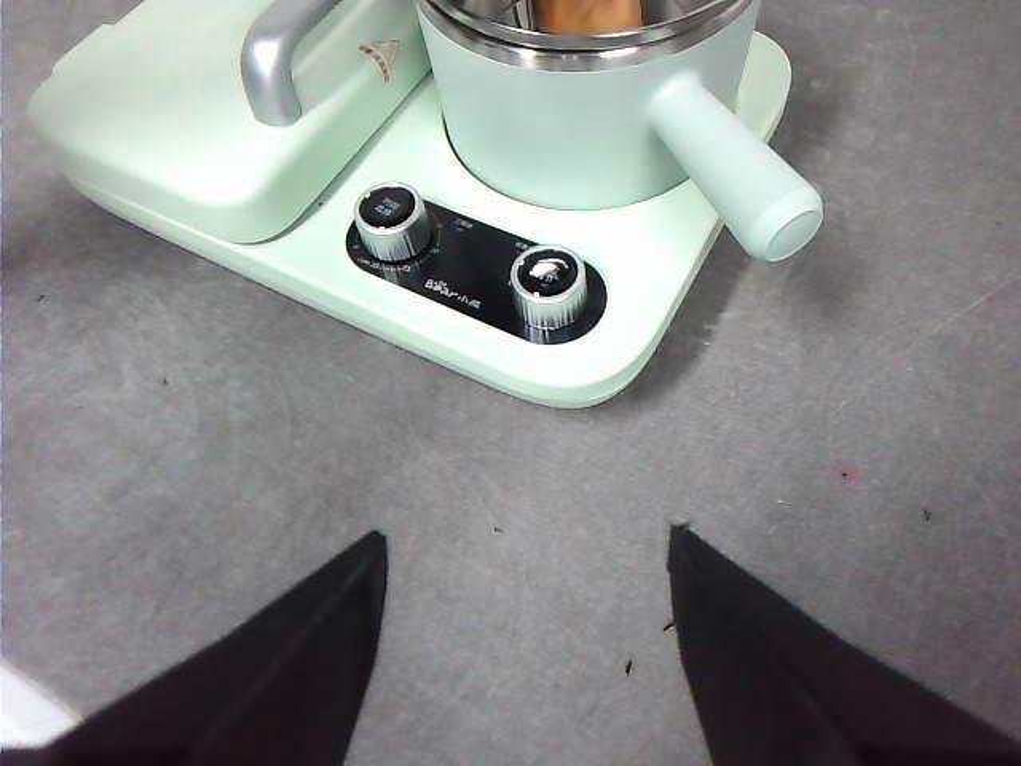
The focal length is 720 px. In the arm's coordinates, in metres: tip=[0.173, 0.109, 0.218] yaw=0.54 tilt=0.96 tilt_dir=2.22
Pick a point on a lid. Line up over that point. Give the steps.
Lid: at (147, 112)
Where the gripper would land: (589, 729)
Gap right in the picture ≈ -0.205 m
Gap up in the picture ≈ 0.266 m
Picture right, in the arm's axes = (cos(yaw), sin(yaw)) = (cos(0.54), sin(0.54)) = (0.858, 0.514)
Picture up, in the arm's axes = (-sin(yaw), cos(yaw)) = (-0.514, 0.858)
Move = gap right · picture right + gap up · picture up = -0.205 · (0.858, 0.514) + 0.266 · (-0.514, 0.858) = (-0.313, 0.123) m
Goal = tip + move = (0.173, 0.109) + (-0.313, 0.123) = (-0.140, 0.232) m
Distance to move = √((-0.313)² + 0.123²) = 0.336 m
Lined up before moving (within 0.02 m)? 0.336 ≥ 0.02, so no
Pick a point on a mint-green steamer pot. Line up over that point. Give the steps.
Mint-green steamer pot: at (568, 120)
Where the gripper would land: (589, 729)
Gap right in the picture ≈ 0.006 m, ignoring height (the point only appears left of the landing spot because of the viewpoint)
Gap up in the picture ≈ 0.217 m
Picture right, in the arm's axes = (cos(yaw), sin(yaw)) = (cos(0.54), sin(0.54)) = (0.858, 0.514)
Picture up, in the arm's axes = (-sin(yaw), cos(yaw)) = (-0.514, 0.858)
Move = gap right · picture right + gap up · picture up = 0.006 · (0.858, 0.514) + 0.217 · (-0.514, 0.858) = (-0.106, 0.189) m
Goal = tip + move = (0.173, 0.109) + (-0.106, 0.189) = (0.067, 0.298) m
Distance to move = √((-0.106)² + 0.189²) = 0.217 m
Lined up before moving (within 0.02 m)? 0.217 ≥ 0.02, so no
